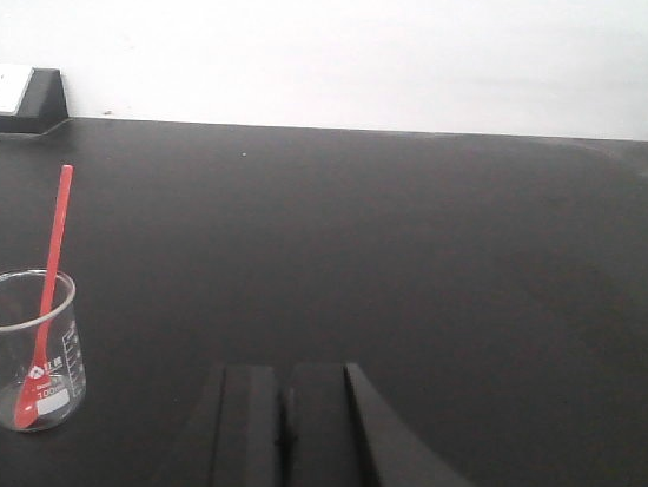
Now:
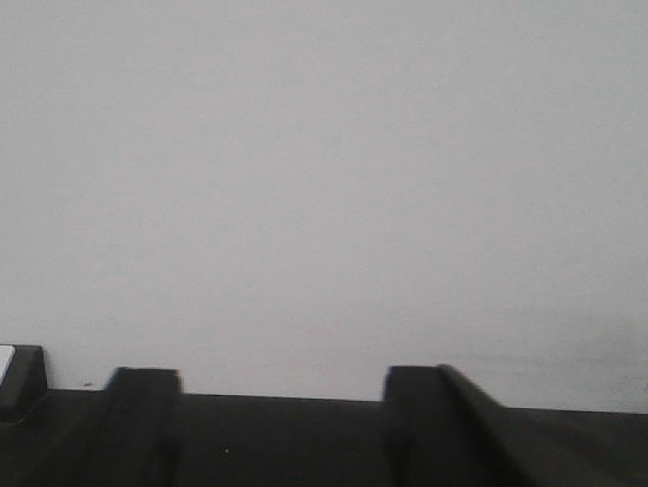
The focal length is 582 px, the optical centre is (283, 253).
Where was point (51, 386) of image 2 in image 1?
[71, 111]
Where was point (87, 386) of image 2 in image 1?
[107, 114]
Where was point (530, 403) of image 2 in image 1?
[544, 132]
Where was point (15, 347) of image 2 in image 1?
[34, 69]
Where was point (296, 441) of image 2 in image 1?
[311, 151]
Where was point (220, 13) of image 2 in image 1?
out of view
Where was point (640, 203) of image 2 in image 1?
out of view
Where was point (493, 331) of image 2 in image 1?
[514, 51]
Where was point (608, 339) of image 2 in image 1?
[631, 59]
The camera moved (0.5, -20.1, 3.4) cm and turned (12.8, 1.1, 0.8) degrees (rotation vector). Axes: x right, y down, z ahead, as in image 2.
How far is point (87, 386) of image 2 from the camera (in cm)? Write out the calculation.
Same point in image 1: (107, 114)
Lens distortion: small
Without the rotation = (107, 114) rotated by (-12.8, -1.1, -0.8) degrees = (99, 249)
Parallax in y = 249 − 386 = -137 px
Pixels from centre = 249 − 253 = -4 px
Depth = (focal length × move down − pixels from centre × move ahead) / parallax = (582 × (-20.1) − (-4) × 3.4) / (-137) = (-11698.2 − (-13.6)) / (-137) = -11684.6 / (-137) = 85.3 cm
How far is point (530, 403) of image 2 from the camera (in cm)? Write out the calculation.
Same point in image 1: (544, 132)
Lens distortion: small
Without the rotation = (544, 132) rotated by (-12.8, -1.1, -0.8) degrees = (525, 261)
Parallax in y = 261 − 403 = -142 px
Pixels from centre = 261 − 253 = 8 px
Depth = (focal length × move down − pixels from centre × move ahead) / parallax = (582 × (-20.1) − 8 × 3.4) / (-142) = (-11698.2 − 27.2) / (-142) = -11725.4 / (-142) = 82.6 cm
